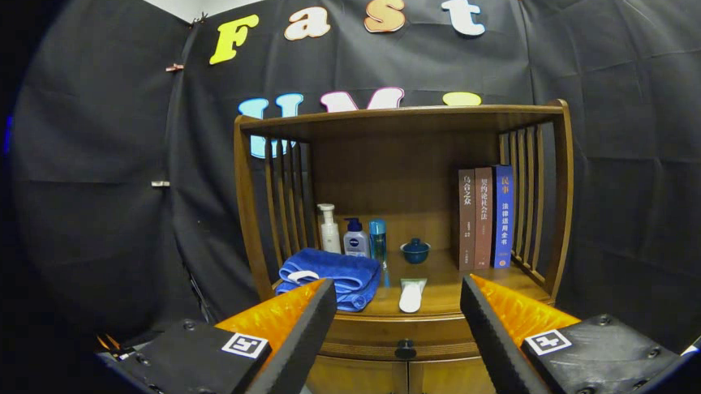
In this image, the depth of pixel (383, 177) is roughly 0.73 m.
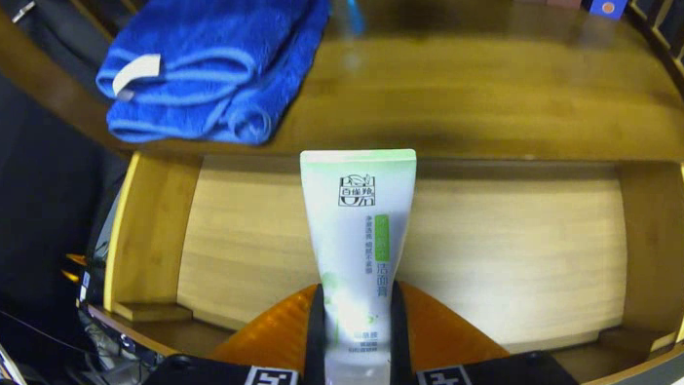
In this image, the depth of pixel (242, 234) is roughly 0.34 m.
